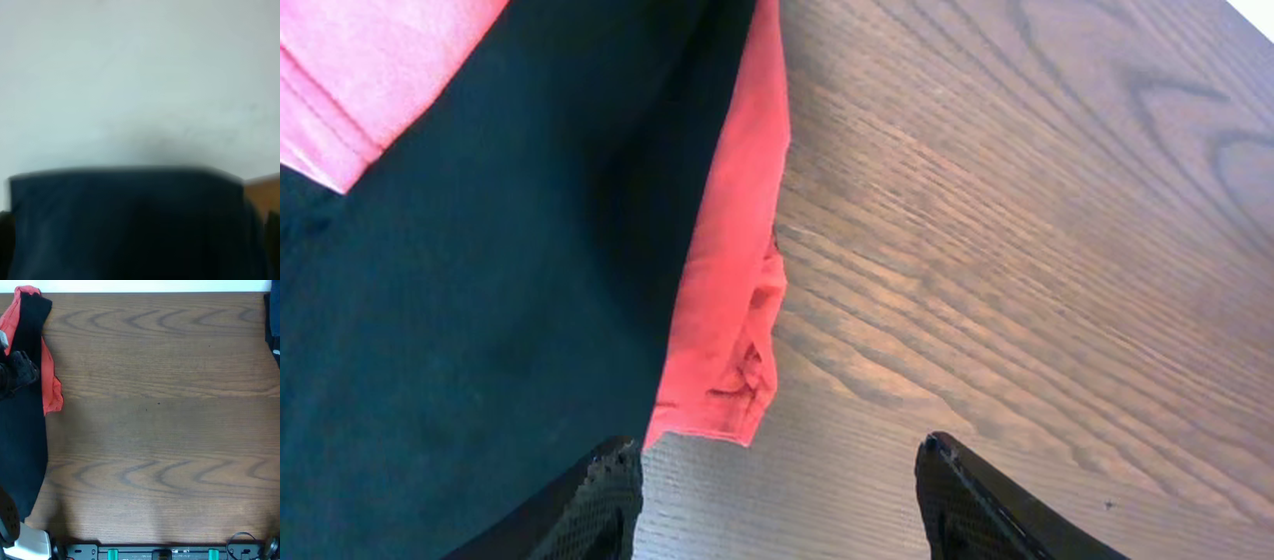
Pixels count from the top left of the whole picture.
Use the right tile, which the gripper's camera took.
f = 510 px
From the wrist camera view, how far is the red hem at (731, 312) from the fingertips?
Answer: 12.9 centimeters
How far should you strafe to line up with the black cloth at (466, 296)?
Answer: 11.1 centimeters to the left
